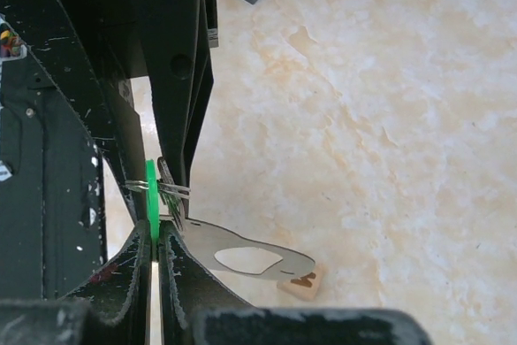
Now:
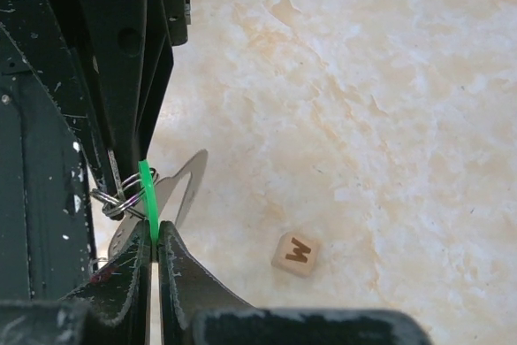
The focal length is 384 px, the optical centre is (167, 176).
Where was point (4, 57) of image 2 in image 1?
[31, 73]
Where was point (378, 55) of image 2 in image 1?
[391, 88]
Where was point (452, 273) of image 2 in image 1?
[455, 307]
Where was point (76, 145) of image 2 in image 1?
[94, 160]
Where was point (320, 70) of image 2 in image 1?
[333, 100]
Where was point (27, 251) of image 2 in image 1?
[43, 260]
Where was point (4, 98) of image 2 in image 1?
[29, 111]
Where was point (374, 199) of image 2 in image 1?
[380, 229]
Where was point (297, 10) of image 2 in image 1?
[313, 40]
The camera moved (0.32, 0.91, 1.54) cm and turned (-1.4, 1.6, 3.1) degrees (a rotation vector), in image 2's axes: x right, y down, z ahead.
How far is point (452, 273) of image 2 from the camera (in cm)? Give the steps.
Match in image 1: (455, 307)
Lens distortion: small
With the camera's turn undone = (455, 307) rotated by (1.4, -1.6, -3.1) degrees = (443, 279)
Parallax in x = 443 − 452 = -9 px, too small to triangulate
Depth by eye ≈ 34.3 cm
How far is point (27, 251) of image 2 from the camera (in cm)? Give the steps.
Match in image 1: (43, 260)
Lens distortion: small
With the camera's turn undone = (43, 260) rotated by (1.4, -1.6, -3.1) degrees = (36, 258)
Parallax in x = 36 − 27 = 9 px, too small to triangulate
Depth by eye ≈ 37.2 cm
